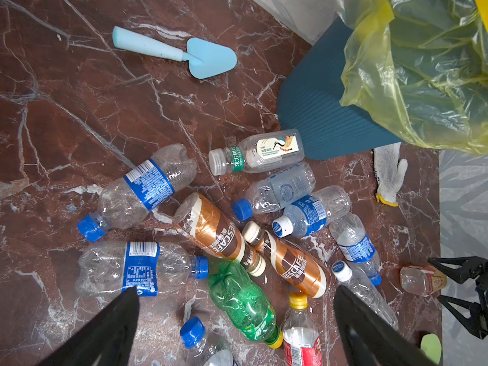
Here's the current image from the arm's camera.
Operator: quick one: x, y, z of the trowel from the camera in cm? axes x right, y up, z backward.
Robot: (-4.4, 20.9, -37.4)
